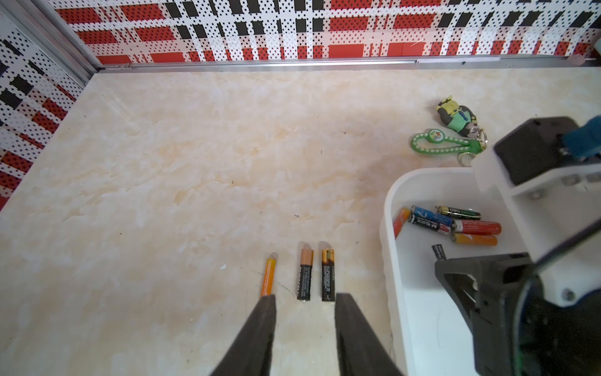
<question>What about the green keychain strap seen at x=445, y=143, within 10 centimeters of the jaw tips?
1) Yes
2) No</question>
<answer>2</answer>
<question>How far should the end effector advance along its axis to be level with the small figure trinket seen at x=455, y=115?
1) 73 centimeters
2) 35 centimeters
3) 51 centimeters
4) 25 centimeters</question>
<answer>4</answer>
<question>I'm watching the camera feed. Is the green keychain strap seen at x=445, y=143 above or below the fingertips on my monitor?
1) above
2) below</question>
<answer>1</answer>
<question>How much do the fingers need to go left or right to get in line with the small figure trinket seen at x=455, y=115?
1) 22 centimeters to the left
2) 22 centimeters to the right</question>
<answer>2</answer>
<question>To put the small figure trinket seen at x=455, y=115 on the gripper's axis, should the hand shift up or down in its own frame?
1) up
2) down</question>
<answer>1</answer>
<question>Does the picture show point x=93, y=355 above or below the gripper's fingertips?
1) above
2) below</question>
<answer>2</answer>
